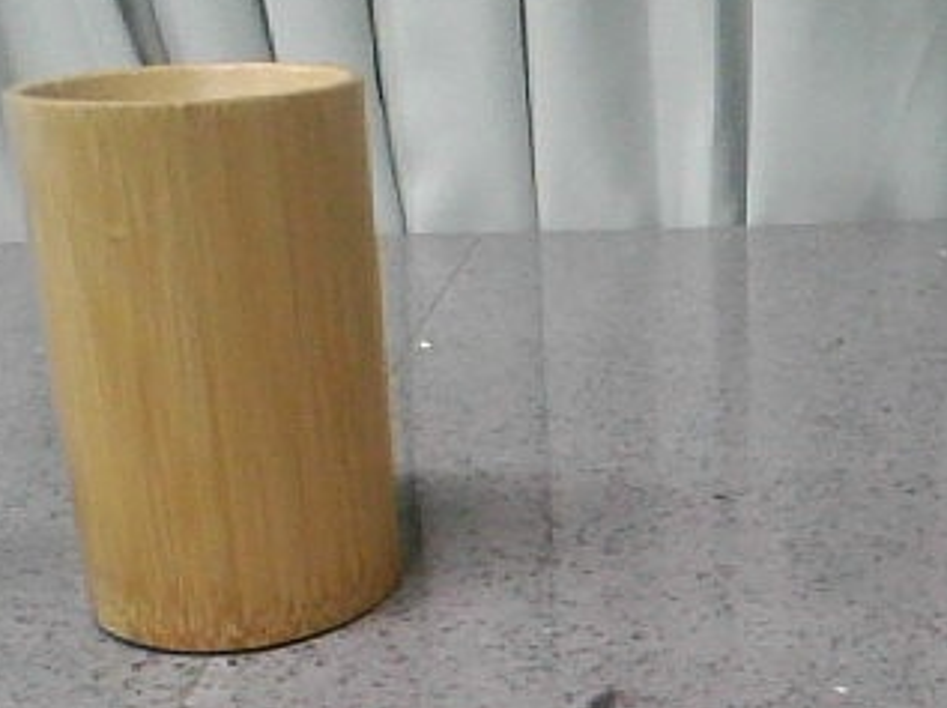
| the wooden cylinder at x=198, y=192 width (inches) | 3.0 |
